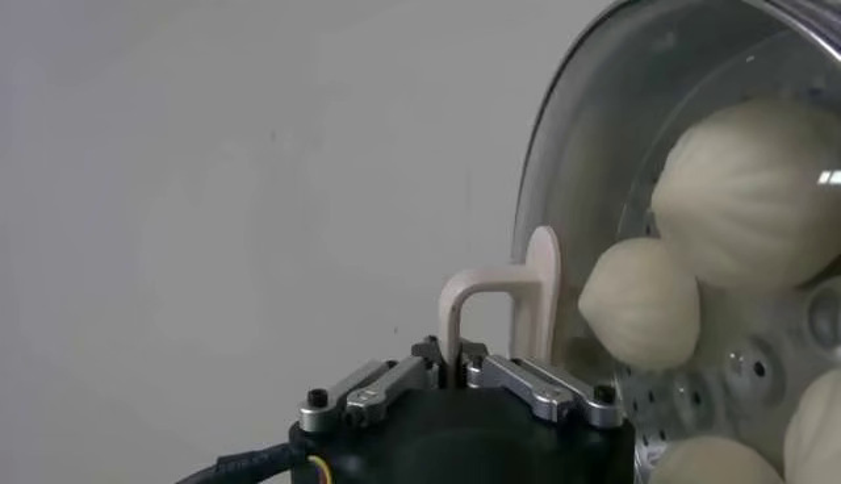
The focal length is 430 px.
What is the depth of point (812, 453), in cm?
12.1
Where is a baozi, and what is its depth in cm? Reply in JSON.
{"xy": [749, 195], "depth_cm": 15.2}
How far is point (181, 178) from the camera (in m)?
0.482
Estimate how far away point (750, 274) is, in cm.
16.4
